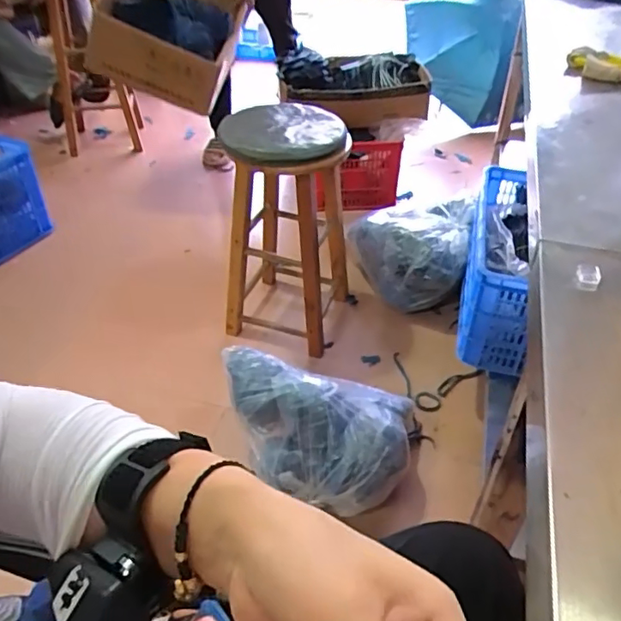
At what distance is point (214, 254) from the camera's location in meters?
2.037

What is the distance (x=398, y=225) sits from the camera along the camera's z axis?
5.265 feet

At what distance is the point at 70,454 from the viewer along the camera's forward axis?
1.000 ft

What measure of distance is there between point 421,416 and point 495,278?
447mm

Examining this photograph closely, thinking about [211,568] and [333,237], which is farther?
[333,237]

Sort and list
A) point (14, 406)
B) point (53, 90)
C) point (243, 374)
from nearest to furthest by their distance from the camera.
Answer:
1. point (14, 406)
2. point (243, 374)
3. point (53, 90)

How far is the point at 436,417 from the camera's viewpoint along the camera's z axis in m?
1.416

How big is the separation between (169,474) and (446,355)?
1388 mm

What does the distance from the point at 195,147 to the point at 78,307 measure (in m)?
1.159

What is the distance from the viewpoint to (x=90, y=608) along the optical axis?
0.826 feet

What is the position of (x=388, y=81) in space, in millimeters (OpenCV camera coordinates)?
(291, -845, 2054)

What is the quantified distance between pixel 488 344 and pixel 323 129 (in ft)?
2.030

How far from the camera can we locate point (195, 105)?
5.866ft

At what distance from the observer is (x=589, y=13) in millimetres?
1469

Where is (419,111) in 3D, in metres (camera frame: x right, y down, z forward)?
(0.399, -0.726, 2.025)

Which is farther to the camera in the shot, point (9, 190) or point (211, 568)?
point (9, 190)

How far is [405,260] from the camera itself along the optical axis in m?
1.564

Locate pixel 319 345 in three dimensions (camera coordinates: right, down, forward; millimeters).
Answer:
(26, 96, 1574)

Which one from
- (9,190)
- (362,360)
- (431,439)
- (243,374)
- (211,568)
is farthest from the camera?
(9,190)

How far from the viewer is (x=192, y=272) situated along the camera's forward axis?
202.4 centimetres

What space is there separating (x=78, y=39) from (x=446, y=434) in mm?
2263

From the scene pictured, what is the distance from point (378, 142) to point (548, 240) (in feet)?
5.237

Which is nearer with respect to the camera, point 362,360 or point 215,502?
point 215,502
